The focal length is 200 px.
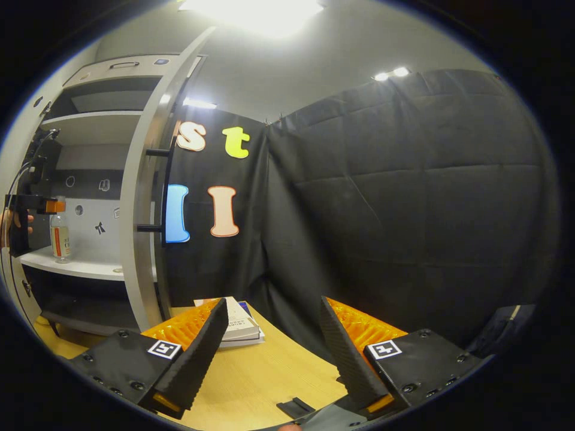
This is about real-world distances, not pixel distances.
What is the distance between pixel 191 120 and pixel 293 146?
0.64 m

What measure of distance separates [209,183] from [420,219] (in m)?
1.00

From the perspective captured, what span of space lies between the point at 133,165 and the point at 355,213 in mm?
773

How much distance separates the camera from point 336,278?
31.41 inches

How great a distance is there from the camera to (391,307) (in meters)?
0.60

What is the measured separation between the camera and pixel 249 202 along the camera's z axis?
44.35 inches

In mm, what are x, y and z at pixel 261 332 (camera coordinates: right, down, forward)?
(-84, 472, 554)

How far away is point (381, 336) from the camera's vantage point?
8.0cm

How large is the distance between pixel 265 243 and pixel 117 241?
2.642 feet

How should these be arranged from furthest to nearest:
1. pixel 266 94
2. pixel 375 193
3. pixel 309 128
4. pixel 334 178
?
pixel 266 94, pixel 309 128, pixel 334 178, pixel 375 193

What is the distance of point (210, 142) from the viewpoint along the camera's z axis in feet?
3.17

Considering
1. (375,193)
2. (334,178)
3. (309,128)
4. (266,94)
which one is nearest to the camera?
(375,193)

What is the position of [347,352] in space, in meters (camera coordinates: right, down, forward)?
(0.034, 0.081, 0.072)

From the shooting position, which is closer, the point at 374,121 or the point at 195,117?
the point at 374,121

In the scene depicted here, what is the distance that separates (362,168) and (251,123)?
894mm

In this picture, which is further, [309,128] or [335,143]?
[309,128]

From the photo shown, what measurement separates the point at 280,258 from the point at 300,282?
0.20 meters

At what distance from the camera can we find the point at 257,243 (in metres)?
1.12

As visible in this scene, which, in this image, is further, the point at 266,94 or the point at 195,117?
the point at 266,94

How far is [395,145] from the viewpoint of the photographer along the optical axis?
0.66 m

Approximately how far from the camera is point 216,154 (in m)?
0.99

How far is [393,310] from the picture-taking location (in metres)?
0.59

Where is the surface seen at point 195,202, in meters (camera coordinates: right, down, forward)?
(-0.458, -0.079, 0.872)
